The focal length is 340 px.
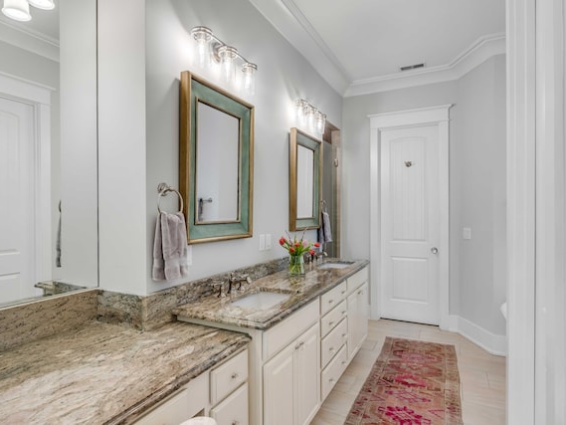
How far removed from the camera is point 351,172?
434 centimetres

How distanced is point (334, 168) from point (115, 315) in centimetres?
313

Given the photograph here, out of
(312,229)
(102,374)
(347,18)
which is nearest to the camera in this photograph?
(102,374)

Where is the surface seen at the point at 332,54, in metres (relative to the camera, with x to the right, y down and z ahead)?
(0.50, -1.60, 3.44)

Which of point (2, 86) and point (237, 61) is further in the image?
point (237, 61)

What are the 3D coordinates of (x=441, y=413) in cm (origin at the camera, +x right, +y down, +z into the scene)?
(105, 134, 229)

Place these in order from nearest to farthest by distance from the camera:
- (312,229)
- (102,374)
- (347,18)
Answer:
1. (102,374)
2. (347,18)
3. (312,229)

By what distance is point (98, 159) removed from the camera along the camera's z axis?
1662 mm

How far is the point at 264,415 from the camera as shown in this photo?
151 cm

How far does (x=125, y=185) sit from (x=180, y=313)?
66cm

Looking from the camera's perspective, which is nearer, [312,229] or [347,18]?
[347,18]

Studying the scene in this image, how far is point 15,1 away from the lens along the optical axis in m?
1.32

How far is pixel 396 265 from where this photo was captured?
420 cm

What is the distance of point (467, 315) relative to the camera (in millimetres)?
3670

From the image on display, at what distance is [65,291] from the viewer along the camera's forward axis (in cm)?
153

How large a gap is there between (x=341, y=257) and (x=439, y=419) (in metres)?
2.27

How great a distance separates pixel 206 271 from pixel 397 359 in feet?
6.98

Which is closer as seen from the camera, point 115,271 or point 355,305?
point 115,271

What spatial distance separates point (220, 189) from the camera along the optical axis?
203cm

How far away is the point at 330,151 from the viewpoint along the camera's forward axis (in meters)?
4.06

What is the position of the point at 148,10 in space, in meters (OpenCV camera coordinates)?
(-0.62, -0.93, 1.55)

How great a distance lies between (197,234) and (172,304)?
15.1 inches

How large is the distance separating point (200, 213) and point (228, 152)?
1.51ft
